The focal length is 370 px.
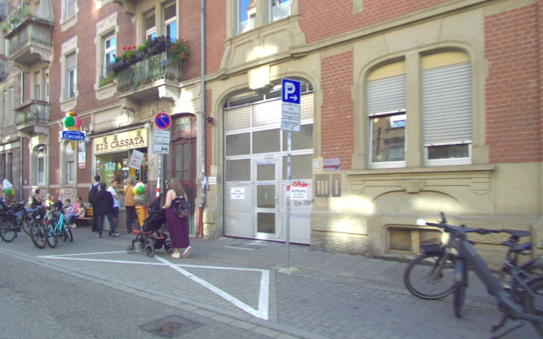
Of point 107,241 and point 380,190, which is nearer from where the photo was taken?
point 380,190

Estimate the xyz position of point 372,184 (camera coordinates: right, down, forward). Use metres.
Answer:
(1.96, 0.30, 7.61)

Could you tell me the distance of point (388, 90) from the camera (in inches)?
305

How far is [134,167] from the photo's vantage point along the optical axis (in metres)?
11.4

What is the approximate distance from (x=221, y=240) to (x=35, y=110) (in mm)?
14443

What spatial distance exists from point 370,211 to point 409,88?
7.82 feet

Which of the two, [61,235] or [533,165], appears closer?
[533,165]

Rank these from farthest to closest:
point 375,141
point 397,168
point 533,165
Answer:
point 375,141 → point 397,168 → point 533,165

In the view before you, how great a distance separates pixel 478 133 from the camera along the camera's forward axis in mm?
6685

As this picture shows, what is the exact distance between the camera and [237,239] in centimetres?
987

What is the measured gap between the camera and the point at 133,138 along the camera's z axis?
12541 millimetres

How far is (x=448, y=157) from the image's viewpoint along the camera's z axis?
711 centimetres

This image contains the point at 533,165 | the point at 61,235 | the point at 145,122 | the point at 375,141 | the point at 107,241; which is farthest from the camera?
the point at 145,122

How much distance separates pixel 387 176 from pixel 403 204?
585 millimetres

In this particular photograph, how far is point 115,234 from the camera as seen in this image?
10832mm

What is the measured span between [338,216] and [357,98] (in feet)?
7.82

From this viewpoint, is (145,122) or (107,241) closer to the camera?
(107,241)

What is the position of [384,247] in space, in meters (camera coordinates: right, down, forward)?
(2.13, 1.45, 7.33)

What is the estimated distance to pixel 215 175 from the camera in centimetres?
1017

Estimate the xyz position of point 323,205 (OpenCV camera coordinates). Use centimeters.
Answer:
(110, 75, 823)

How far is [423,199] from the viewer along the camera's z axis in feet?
23.3

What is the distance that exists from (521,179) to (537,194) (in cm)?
30

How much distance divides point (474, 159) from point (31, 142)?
62.8ft
